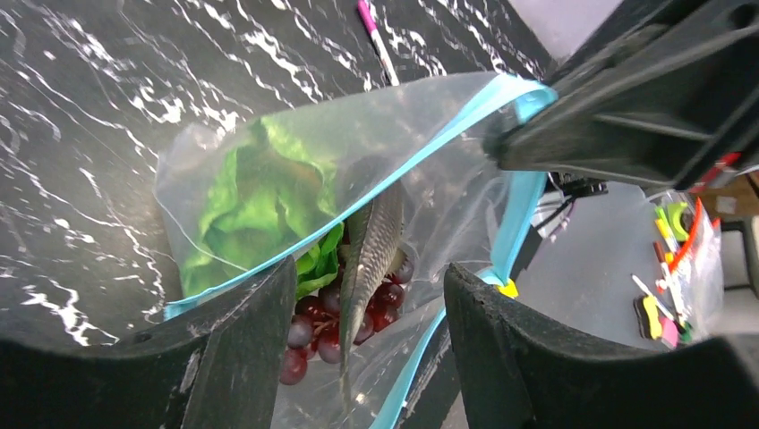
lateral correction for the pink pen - Left by 0.8 centimetres
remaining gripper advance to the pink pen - 42.3 centimetres
